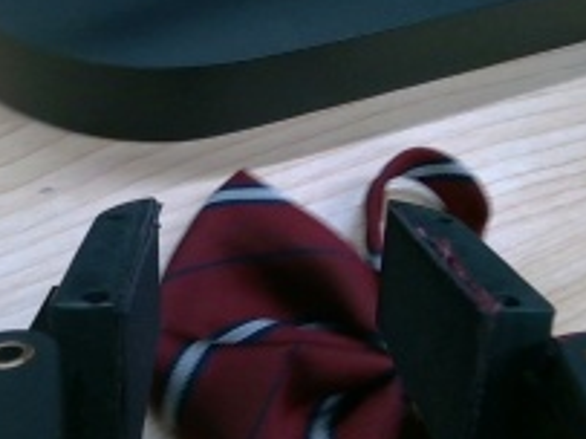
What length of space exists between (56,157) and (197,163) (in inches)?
1.57

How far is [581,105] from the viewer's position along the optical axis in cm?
21.7

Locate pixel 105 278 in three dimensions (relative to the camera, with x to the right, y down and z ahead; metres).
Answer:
(-0.024, 0.008, 0.078)

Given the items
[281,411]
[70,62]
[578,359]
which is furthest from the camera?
[70,62]

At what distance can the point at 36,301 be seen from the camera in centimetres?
14.6

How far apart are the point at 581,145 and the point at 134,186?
0.14 meters

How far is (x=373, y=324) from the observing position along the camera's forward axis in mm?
141

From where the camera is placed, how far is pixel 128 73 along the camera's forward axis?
0.502 feet

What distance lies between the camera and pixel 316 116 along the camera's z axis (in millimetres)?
194

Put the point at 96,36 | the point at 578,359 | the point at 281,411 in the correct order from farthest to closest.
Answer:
the point at 96,36, the point at 281,411, the point at 578,359

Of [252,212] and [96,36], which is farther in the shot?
[96,36]

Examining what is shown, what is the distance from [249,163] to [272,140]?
0.45 inches

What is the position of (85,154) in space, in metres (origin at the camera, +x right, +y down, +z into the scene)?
(-0.059, -0.018, 0.171)

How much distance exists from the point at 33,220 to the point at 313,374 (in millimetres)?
82

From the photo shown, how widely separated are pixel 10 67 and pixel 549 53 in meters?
0.18

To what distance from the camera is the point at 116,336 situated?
73 millimetres

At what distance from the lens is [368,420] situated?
13.6cm

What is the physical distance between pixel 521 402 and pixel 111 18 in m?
0.17

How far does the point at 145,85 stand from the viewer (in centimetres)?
15.7

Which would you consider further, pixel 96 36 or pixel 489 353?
pixel 96 36

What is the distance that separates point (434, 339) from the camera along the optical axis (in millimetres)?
87

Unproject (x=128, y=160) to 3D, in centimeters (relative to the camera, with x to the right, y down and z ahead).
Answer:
(-4.7, -1.7, 17.3)

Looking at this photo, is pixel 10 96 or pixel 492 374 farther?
pixel 10 96
